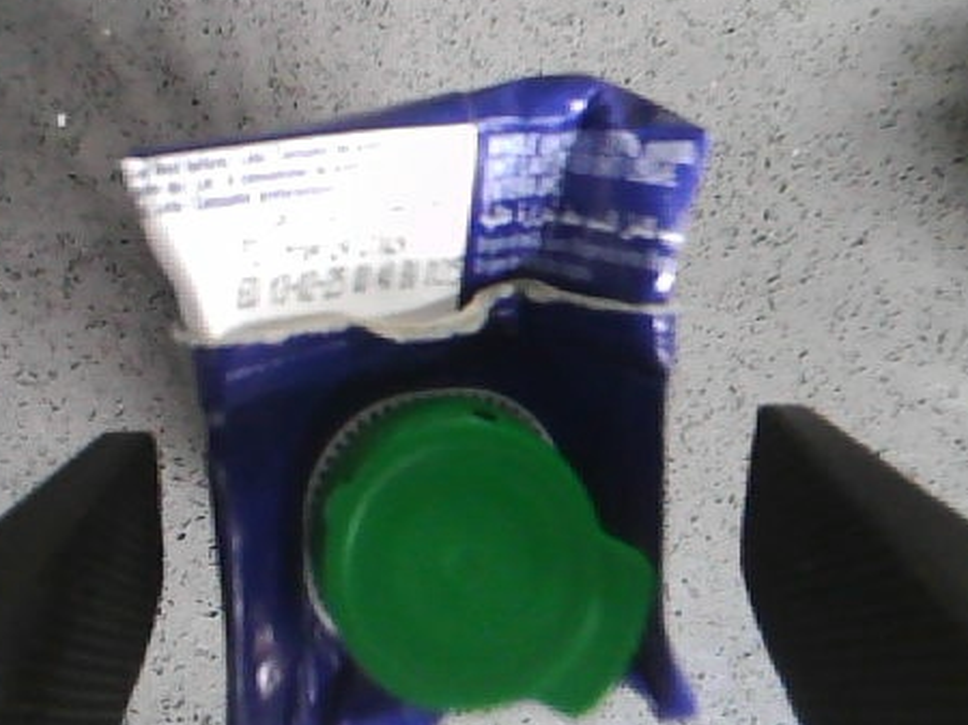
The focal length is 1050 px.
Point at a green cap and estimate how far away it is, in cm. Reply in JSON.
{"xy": [474, 560], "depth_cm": 11.3}
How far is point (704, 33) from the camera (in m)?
0.351
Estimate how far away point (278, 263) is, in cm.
12.0
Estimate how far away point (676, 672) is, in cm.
12.1
